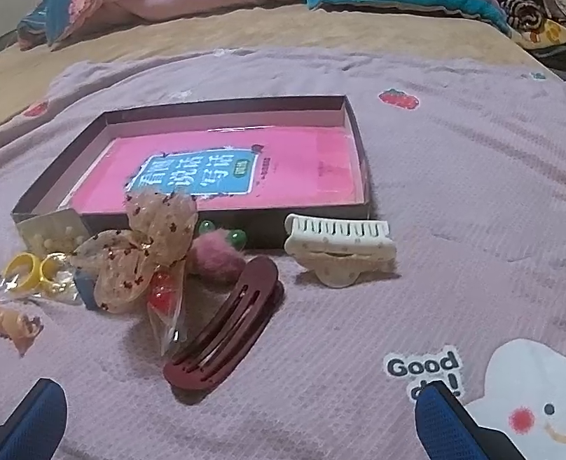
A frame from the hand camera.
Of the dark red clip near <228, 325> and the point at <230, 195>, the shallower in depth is the dark red clip near <228, 325>.
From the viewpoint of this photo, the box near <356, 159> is 39 centimetres away.
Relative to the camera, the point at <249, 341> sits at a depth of 26 centimetres.
